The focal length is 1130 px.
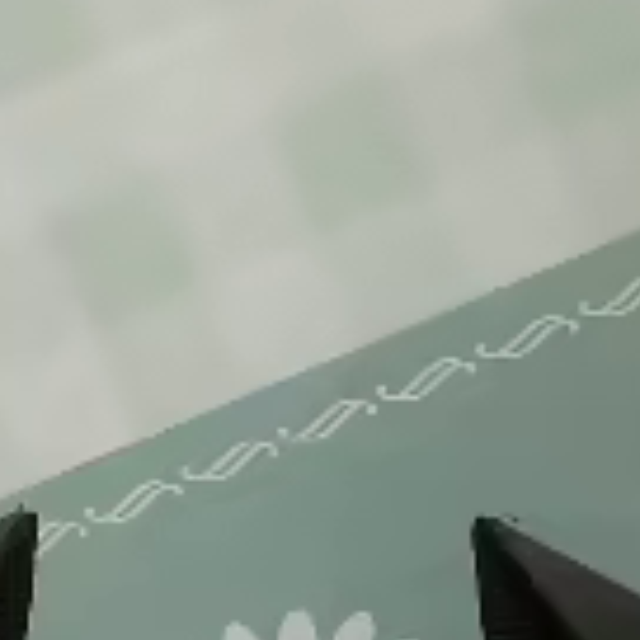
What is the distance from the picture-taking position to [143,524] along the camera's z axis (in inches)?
14.62

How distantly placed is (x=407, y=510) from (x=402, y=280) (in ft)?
0.252

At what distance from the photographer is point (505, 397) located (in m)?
0.372

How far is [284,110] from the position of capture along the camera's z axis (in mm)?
356

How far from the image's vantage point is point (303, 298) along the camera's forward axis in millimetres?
364

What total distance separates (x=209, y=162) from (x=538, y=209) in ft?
0.345

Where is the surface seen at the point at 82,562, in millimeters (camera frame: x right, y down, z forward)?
(-79, 81, 372)

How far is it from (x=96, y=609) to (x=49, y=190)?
140mm

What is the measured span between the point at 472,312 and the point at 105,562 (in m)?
0.147

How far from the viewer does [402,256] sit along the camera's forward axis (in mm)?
363

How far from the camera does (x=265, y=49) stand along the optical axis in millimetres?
353

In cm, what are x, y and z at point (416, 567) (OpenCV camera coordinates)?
(3.2, 8.3, 37.8)

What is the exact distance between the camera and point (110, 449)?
36.7cm

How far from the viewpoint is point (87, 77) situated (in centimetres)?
35.1

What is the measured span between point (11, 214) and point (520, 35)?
168mm

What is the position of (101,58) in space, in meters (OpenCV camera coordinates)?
(-0.068, -0.081, 0.351)

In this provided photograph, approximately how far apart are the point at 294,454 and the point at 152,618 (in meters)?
0.075

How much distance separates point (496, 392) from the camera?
37.1cm
